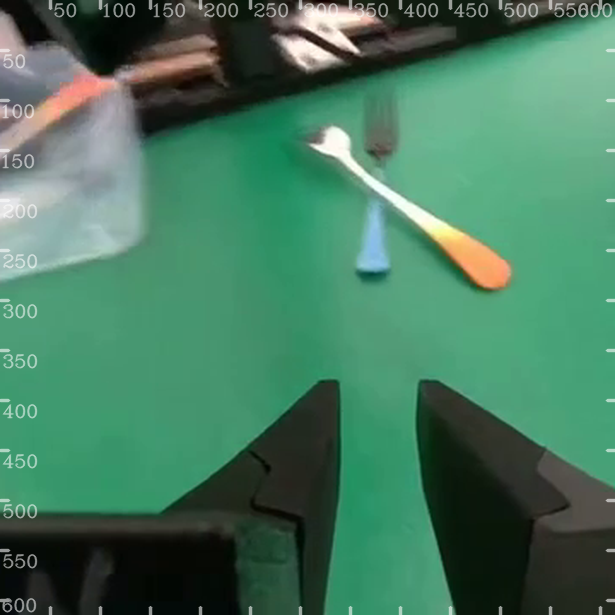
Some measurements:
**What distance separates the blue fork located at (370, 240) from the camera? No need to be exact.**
Roughly 0.32 meters

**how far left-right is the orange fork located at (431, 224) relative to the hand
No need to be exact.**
0.05 meters right

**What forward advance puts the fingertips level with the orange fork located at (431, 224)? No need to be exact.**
Roughly 0.22 meters

